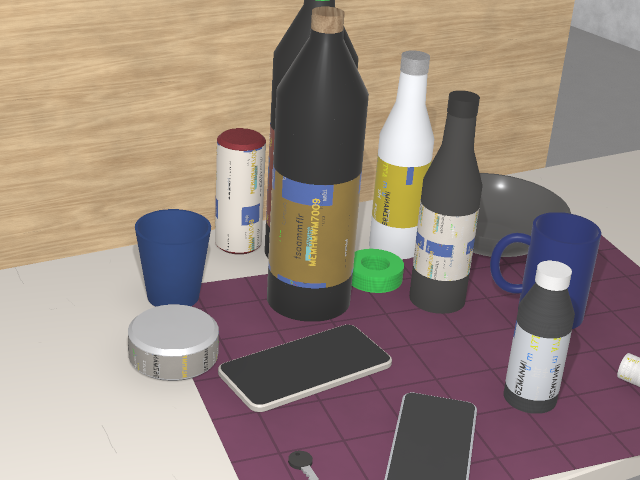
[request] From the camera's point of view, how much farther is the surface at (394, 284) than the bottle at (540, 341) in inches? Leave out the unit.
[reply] 8.3
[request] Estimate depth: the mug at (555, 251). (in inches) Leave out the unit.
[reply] 43.6
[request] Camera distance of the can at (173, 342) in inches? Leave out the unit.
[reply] 40.3
